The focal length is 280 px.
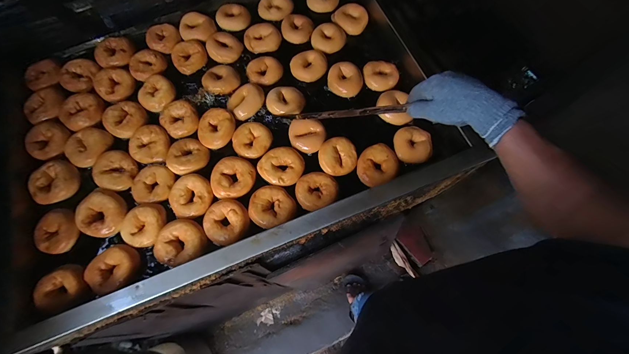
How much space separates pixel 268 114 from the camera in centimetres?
74.9

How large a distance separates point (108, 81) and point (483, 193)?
1.156 m

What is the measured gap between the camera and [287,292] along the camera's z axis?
1.247 meters

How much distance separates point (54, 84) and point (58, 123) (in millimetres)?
133

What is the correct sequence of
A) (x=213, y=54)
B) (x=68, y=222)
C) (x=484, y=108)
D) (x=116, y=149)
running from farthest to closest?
(x=213, y=54)
(x=116, y=149)
(x=68, y=222)
(x=484, y=108)

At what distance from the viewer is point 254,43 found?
832 mm

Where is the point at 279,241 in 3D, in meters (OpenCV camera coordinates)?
(-0.072, 0.136, 0.578)

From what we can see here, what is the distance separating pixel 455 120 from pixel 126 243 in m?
0.708

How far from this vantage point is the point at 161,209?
0.657 meters

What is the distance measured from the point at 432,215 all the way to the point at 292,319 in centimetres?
75.8

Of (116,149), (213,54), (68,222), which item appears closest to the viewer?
(68,222)

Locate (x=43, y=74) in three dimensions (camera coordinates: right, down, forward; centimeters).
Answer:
(-76.2, -28.8, 78.2)

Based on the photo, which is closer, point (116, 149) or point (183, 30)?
point (116, 149)

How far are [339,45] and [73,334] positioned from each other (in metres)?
0.950

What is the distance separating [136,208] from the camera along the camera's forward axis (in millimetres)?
643

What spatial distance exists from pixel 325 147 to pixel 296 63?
286mm

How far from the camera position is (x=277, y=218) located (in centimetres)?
63.9

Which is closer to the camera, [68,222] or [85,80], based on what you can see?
[68,222]

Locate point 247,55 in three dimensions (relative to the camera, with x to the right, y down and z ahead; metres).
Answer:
(-0.200, -0.363, 0.831)

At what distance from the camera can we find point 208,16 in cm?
85.6

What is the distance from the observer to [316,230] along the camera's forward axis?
58.7 centimetres

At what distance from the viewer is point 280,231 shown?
577 mm

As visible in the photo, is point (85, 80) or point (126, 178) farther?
point (85, 80)
